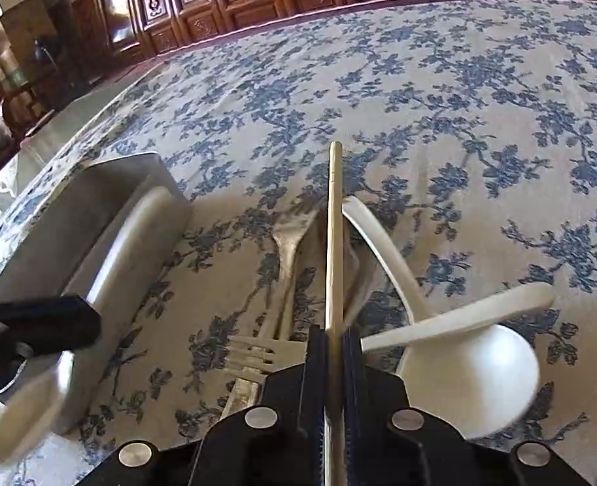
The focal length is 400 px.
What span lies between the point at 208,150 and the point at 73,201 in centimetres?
14.0

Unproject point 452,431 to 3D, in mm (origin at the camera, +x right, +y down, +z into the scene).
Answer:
(31, 39, 72)

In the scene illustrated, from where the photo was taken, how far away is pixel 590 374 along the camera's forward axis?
129 millimetres

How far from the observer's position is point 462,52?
368mm

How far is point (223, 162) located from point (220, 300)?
0.161 metres

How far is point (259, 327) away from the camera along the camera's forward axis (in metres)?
0.209

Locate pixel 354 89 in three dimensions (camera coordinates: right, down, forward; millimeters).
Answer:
(53, -151, 373)

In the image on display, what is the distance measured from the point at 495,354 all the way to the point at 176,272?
0.669 ft

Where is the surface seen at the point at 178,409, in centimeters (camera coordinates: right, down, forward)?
(-6.3, 8.5, 18.9)

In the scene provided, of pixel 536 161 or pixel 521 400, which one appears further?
pixel 536 161

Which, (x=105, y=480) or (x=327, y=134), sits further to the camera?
(x=327, y=134)

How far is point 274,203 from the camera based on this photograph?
28.0cm

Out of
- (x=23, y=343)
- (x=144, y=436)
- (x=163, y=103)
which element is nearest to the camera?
(x=23, y=343)

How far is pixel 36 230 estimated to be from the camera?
0.288 meters

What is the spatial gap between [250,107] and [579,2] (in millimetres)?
509

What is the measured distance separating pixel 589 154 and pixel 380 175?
5.76 inches

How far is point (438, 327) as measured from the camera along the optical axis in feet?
0.519

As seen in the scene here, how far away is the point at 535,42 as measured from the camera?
343 millimetres

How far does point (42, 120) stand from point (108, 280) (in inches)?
66.70

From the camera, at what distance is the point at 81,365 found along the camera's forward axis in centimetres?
20.6

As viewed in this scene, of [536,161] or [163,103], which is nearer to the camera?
[536,161]

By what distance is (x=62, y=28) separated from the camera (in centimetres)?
165.0

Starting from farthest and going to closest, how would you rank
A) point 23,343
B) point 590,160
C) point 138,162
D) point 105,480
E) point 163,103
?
1. point 163,103
2. point 138,162
3. point 590,160
4. point 23,343
5. point 105,480
